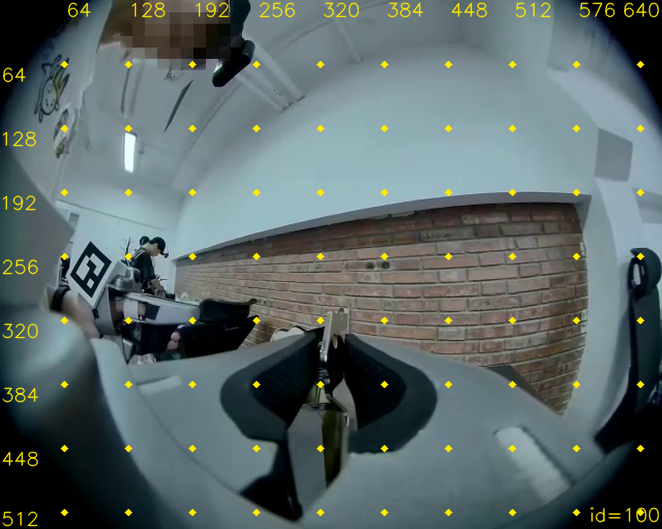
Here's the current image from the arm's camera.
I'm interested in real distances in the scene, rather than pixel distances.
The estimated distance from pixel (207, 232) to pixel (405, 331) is 2016 millimetres.
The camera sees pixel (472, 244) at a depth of 507 millimetres.
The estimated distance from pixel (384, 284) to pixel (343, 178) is 527 millimetres.
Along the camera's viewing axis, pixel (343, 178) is 691 millimetres out.
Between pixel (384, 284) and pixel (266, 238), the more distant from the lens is pixel (266, 238).
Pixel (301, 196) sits 805 millimetres from the camera.
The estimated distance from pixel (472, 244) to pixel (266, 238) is 1216 millimetres.
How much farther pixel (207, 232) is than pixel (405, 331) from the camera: 888 millimetres.
